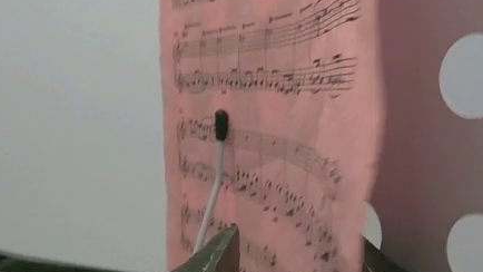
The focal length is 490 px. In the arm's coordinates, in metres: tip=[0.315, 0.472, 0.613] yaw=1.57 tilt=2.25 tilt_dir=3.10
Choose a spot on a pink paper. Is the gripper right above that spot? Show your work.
Pink paper: pixel (268, 40)
Where the gripper would land: (288, 235)
Error right in the image ≈ -0.003 m
Error up in the image ≈ 0.018 m
Image right, in the arm's axes = (cos(yaw), sin(yaw)) = (cos(1.57), sin(1.57)) = (0.001, 1.000)
Image up, in the arm's axes = (-sin(yaw), cos(yaw)) = (-1.000, 0.001)
Move = error right · image right + error up · image up = -0.003 · (0.001, 1.000) + 0.018 · (-1.000, 0.001) = (-0.018, -0.003) m
Target = tip + move = (0.315, 0.472) + (-0.018, -0.003) = (0.297, 0.469) m
Distance to move = √((-0.018)² + (-0.003)²) = 0.018 m
Lined up (within 0.02 m)? 0.018 < 0.02, so yes
